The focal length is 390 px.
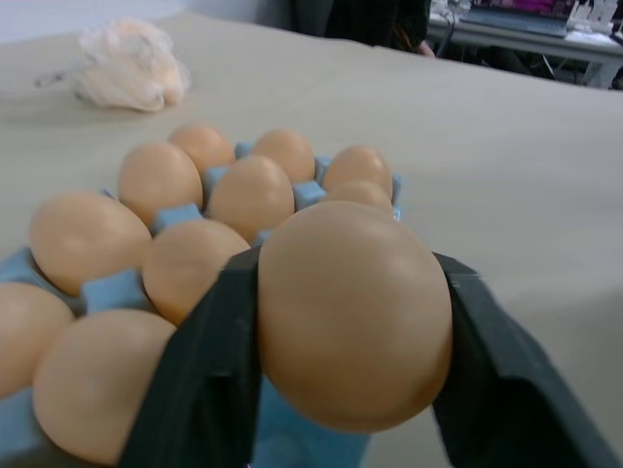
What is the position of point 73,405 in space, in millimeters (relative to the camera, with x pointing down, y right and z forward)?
(39, -54, 88)

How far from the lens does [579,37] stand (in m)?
1.122

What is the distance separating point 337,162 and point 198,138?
79 mm

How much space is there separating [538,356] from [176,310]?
10.2 cm

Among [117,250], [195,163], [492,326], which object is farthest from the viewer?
[195,163]

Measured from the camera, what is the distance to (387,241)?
77 millimetres

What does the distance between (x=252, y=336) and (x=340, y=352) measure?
0.053 feet

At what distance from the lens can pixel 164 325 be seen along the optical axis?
10.7cm

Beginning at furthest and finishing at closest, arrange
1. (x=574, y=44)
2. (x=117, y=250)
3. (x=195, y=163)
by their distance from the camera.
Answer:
(x=574, y=44), (x=195, y=163), (x=117, y=250)

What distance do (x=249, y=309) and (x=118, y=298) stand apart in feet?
0.260

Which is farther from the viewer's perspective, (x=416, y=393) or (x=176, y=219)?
(x=176, y=219)

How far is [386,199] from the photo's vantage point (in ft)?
0.625

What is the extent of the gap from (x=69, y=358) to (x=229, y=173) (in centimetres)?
11.0

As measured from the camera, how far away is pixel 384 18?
91.2cm

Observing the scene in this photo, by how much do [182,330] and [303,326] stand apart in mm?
22

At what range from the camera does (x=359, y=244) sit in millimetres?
75

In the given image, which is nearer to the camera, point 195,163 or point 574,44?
point 195,163

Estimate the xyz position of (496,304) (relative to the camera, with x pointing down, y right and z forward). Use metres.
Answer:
(0.013, 0.035, 0.072)

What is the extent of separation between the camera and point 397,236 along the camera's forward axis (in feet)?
0.261

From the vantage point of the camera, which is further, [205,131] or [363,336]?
[205,131]

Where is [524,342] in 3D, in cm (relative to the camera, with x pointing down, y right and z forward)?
(1.8, 3.6, 6.4)

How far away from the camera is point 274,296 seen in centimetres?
7.5

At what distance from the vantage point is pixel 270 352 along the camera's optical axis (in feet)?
0.244
